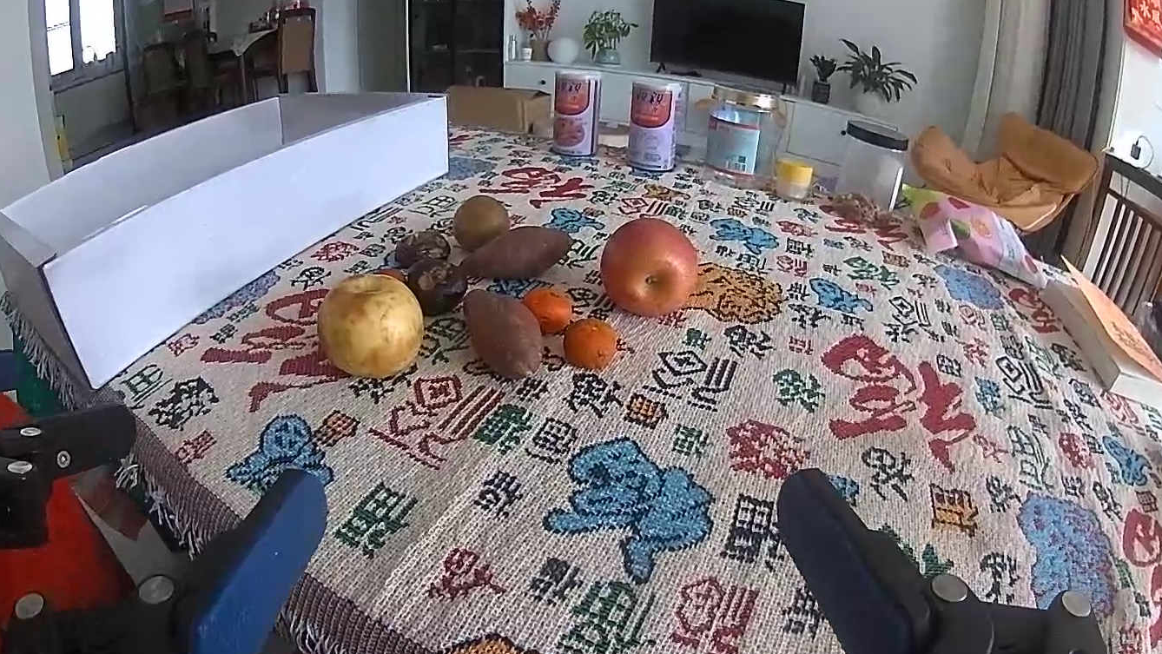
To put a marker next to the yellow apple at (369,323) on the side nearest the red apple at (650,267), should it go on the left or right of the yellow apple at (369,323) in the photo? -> right
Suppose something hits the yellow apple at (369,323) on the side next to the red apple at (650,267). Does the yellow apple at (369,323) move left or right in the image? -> left
